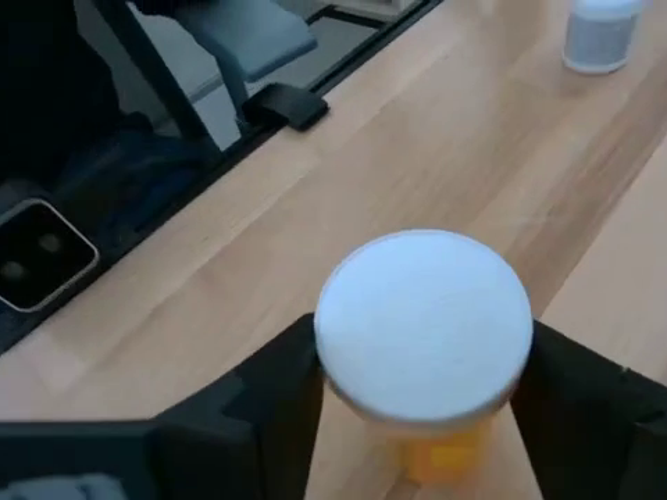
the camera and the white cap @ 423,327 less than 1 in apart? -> no
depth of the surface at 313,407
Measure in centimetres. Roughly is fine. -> Around 9 cm.
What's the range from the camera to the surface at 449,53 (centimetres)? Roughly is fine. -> 28 cm from the camera.
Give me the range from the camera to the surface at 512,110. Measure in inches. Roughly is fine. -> About 9 in from the camera.
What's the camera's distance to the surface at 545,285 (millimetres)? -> It's roughly 168 mm from the lens.
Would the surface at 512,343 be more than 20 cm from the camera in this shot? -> no
